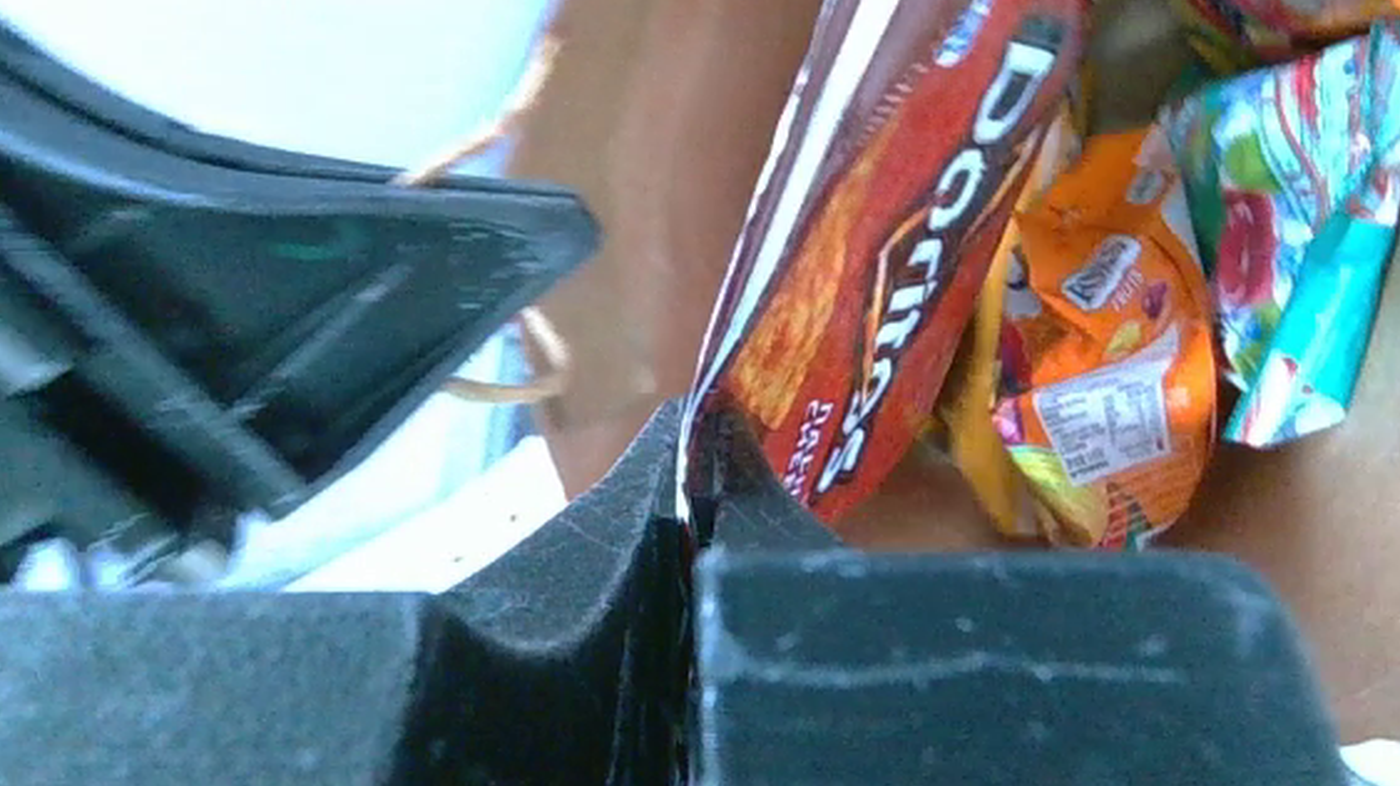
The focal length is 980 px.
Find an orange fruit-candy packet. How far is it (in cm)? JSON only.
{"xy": [1107, 356], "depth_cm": 31.7}
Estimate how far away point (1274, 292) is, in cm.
32.2
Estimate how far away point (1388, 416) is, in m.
0.28
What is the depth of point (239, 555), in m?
0.18
